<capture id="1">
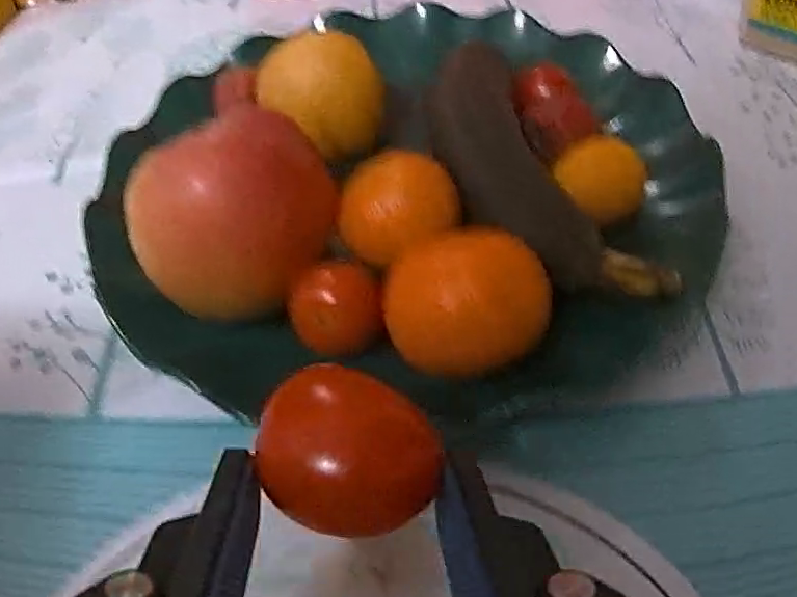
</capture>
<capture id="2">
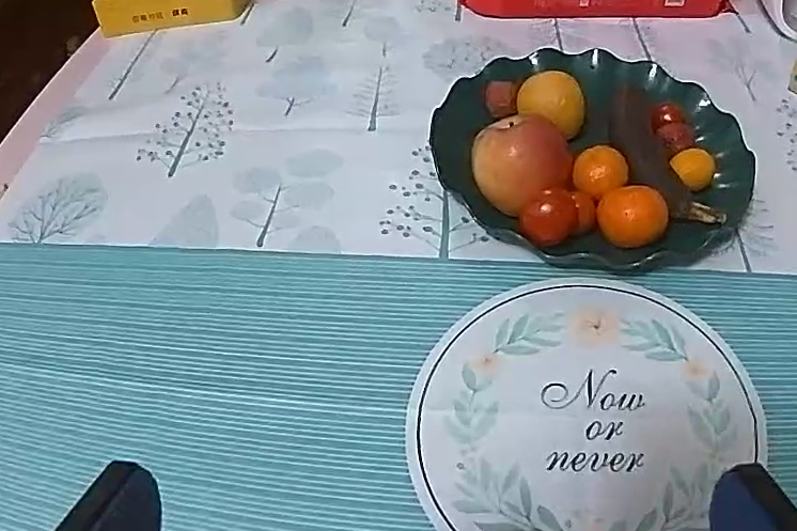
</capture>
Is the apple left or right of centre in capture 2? Right.
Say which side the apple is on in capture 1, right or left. Left.
